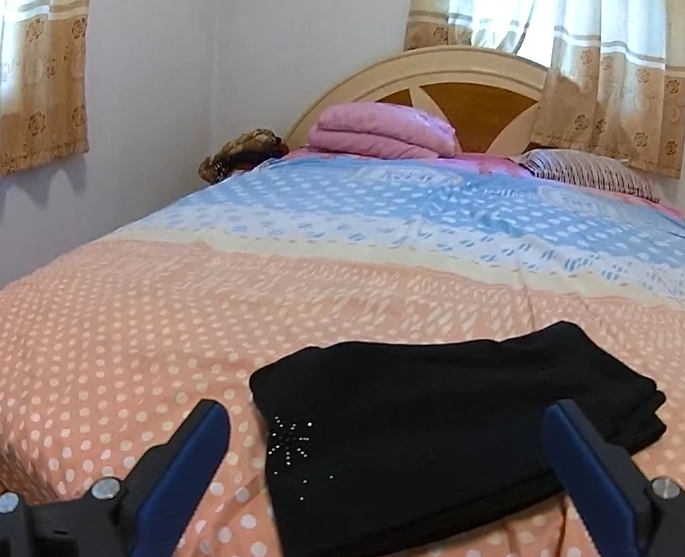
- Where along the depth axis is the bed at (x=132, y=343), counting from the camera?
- 36.0 centimeters
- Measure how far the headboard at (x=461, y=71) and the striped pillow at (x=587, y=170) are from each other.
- 74.9 centimeters
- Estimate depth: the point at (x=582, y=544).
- 17.0 centimeters
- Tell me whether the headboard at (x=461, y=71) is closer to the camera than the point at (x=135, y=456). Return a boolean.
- false
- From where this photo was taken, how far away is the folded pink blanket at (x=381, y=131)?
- 149.4 centimeters
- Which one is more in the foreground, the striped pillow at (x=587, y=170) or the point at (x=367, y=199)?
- the point at (x=367, y=199)
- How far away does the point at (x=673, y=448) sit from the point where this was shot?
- 21.7 centimeters
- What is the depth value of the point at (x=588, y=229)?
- 78.6 centimeters
